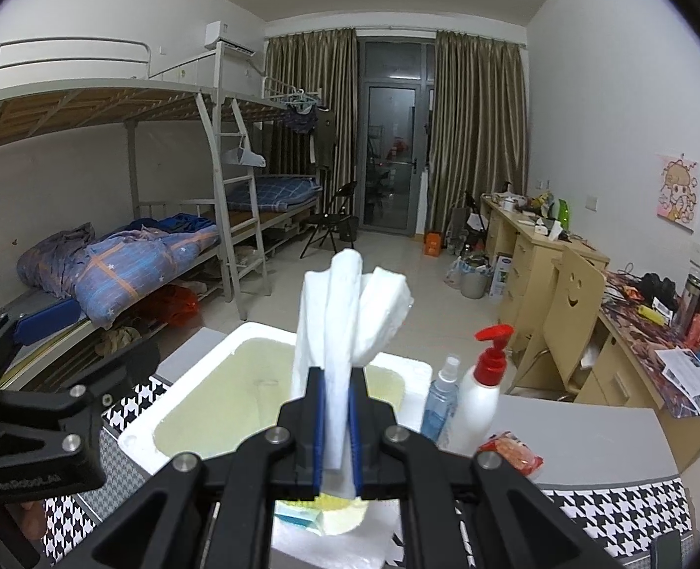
distance the surface at [431, 541] to the surface at [495, 447] (feet): 1.1
distance the surface at [553, 473] to the surface at [351, 100] (feet): 12.5
distance the surface at [305, 70] to the surface at [366, 170] (feet): 5.2
closest to lens, the surface at [431, 541] or the surface at [495, 447]: surface at [431, 541]
